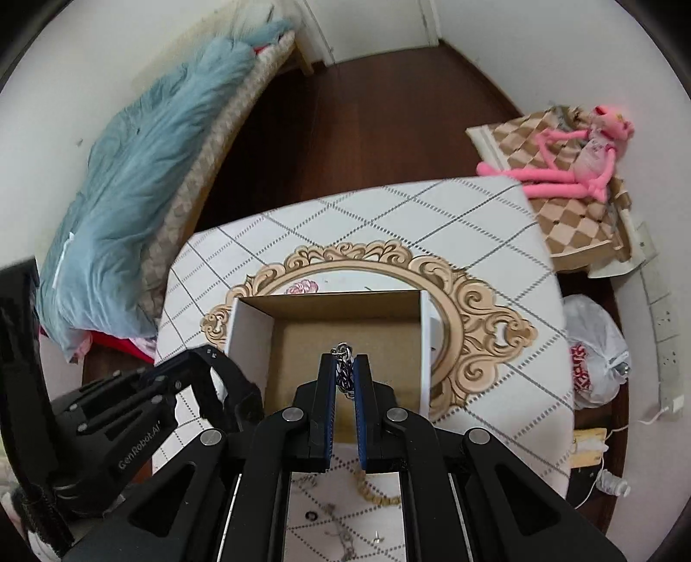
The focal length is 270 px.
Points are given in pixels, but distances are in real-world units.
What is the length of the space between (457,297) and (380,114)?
1.201m

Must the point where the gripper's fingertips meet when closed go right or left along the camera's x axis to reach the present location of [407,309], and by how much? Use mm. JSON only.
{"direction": "right", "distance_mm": 56}

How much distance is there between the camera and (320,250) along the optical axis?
1.047 feet

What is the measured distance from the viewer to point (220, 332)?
12.86 inches

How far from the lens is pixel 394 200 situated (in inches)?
12.28

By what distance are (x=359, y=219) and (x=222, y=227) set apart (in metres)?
0.238

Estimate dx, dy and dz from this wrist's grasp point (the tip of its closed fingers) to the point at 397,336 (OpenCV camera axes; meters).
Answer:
(0.051, 0.004, 0.121)

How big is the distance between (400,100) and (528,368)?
137.5cm

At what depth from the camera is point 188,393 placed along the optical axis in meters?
0.309

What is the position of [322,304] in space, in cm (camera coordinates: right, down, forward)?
(-1.9, 1.0, 24.1)

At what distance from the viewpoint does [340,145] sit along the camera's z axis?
3.474 feet

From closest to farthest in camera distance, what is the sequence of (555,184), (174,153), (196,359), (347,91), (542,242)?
1. (196,359)
2. (542,242)
3. (555,184)
4. (174,153)
5. (347,91)

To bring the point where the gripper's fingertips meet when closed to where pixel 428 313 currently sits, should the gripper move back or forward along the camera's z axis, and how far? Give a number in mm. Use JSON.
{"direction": "forward", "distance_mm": 54}

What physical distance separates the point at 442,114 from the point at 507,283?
112.1 cm

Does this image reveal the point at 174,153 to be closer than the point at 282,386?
No

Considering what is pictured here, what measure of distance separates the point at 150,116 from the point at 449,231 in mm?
1814

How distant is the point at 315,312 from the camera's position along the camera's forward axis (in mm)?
264

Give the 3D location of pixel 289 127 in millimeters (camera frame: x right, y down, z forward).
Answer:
(-303, -923, 1254)

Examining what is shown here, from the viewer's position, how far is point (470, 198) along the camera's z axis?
280mm

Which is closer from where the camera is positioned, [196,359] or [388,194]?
[196,359]

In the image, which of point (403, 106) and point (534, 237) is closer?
point (534, 237)

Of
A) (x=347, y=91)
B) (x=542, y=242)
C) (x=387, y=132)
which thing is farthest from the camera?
(x=347, y=91)

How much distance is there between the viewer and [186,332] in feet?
1.141

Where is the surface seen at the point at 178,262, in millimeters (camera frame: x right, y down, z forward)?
(-301, -57, 416)

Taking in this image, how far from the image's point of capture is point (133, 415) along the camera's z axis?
0.283ft

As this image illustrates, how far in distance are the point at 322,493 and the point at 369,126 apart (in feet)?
4.237

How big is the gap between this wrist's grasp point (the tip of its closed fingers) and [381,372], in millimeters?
124
